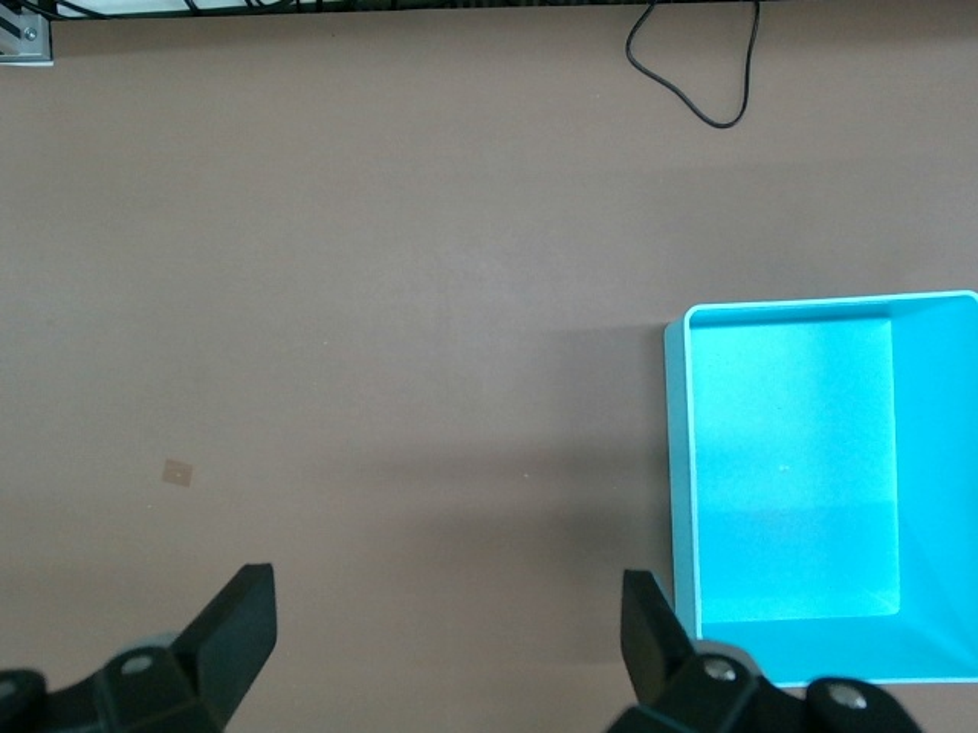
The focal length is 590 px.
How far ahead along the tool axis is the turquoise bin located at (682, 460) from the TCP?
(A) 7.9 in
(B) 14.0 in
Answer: B
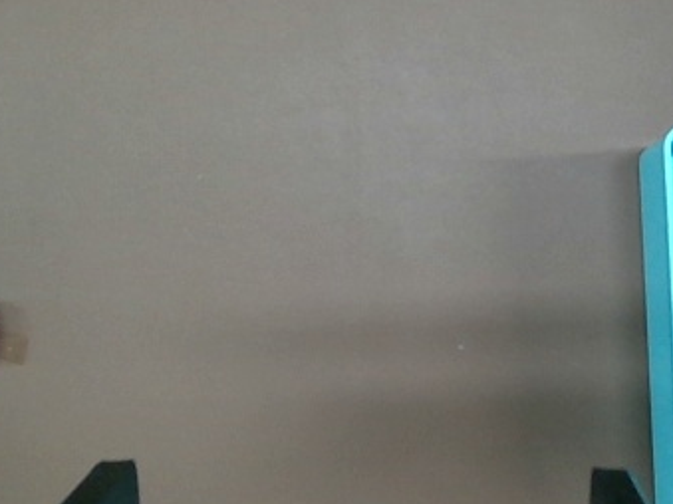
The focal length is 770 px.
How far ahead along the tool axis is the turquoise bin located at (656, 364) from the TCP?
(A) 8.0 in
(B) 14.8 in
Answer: B
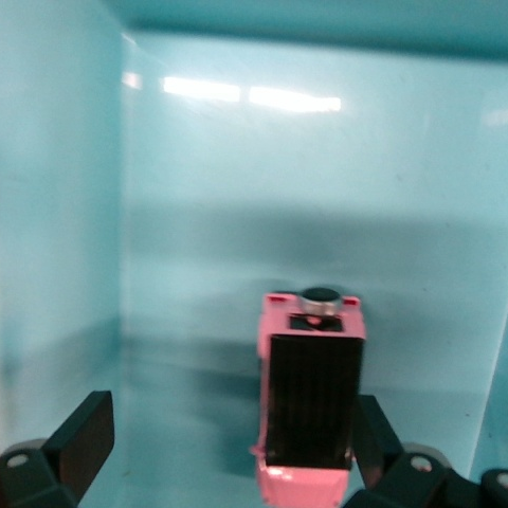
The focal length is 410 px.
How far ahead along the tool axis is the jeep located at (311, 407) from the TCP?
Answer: 0.9 in
